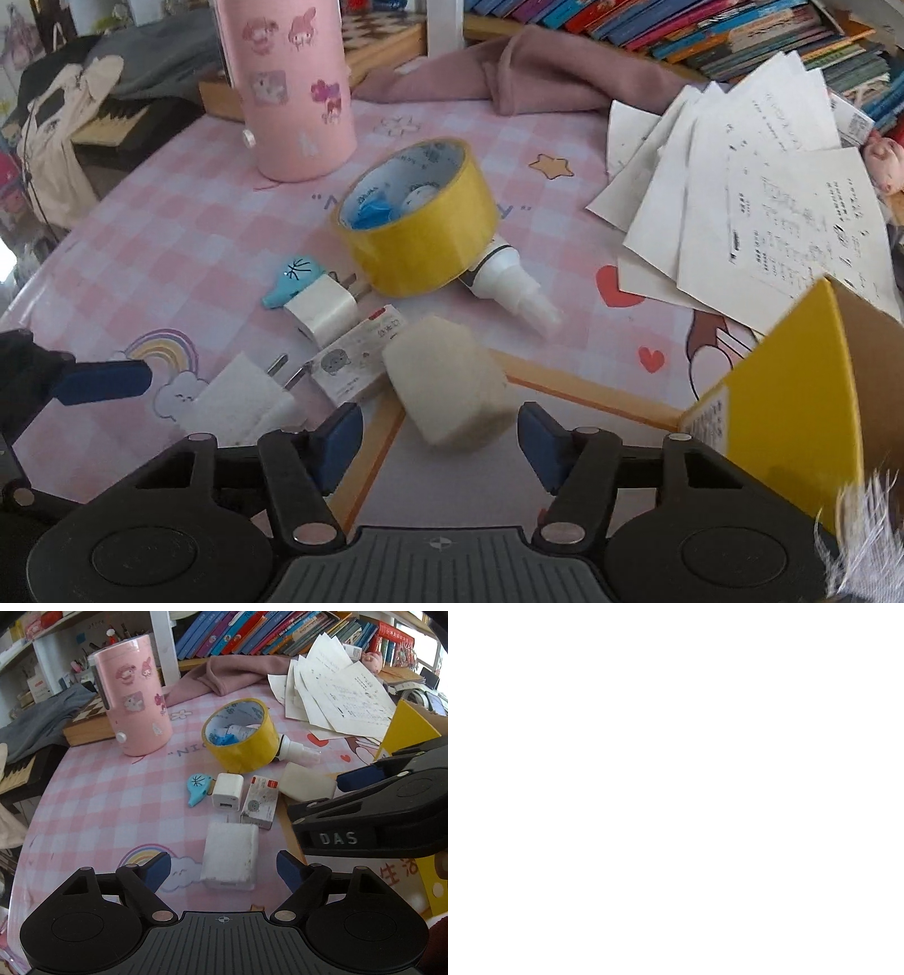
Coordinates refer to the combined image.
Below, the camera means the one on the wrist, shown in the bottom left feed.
camera range to the tall pink sticker-covered cylinder at pixel (133, 694) (mm) ... 211
camera range to the pink checked desk mat at pixel (112, 793) (mm) ... 243
camera range to the blue whistle-shaped tag at pixel (197, 786) (mm) ... 225
camera range to the large white charger block at pixel (230, 855) (mm) ... 159
camera range to the small white plug adapter at pixel (227, 791) (mm) ... 201
